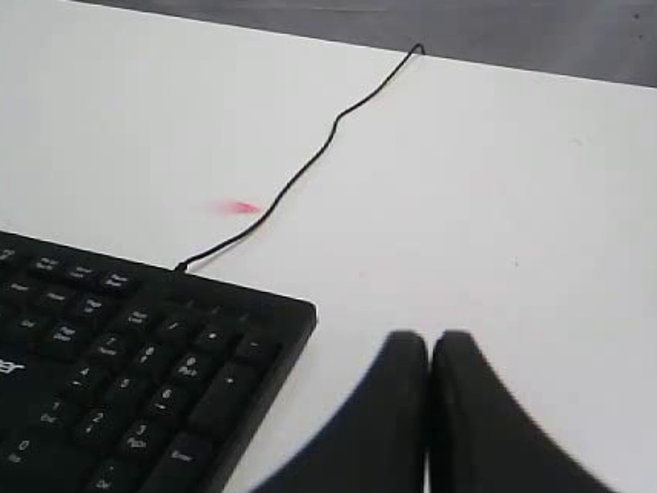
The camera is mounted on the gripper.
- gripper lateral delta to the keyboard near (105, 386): 13.0 cm to the left
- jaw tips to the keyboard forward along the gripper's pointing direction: 17.2 cm
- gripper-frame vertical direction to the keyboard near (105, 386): down
